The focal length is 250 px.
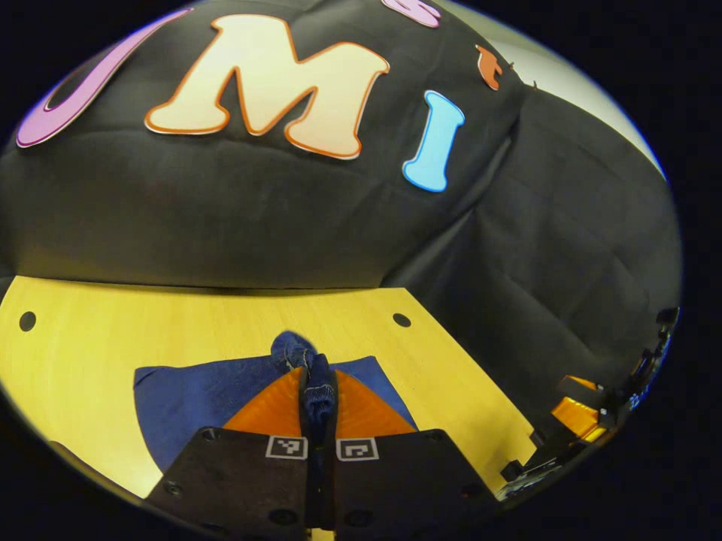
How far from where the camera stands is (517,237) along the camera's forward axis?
2.219 feet

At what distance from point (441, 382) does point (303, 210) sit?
0.463 metres

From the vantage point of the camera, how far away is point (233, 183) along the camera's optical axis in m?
0.293

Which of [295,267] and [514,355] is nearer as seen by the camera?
[295,267]

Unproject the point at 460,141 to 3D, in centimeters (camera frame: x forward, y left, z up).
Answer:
(48.7, -26.3, 36.1)

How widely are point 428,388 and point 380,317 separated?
8.92 inches

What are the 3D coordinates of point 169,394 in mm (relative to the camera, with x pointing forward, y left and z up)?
(186, 227, -176)

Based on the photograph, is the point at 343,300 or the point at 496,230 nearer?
the point at 343,300

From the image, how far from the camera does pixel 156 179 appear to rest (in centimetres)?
21.5

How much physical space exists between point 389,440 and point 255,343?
348mm

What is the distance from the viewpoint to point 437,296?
91.0cm

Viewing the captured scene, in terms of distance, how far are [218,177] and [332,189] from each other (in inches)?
7.59

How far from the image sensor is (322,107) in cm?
28.0

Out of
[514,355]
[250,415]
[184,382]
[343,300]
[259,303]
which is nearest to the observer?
[250,415]

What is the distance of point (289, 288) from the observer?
0.510m

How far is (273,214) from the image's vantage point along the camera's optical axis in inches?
14.43

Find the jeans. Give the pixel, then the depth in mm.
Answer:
(204, 394), 214 mm

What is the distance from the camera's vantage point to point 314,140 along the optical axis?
315mm
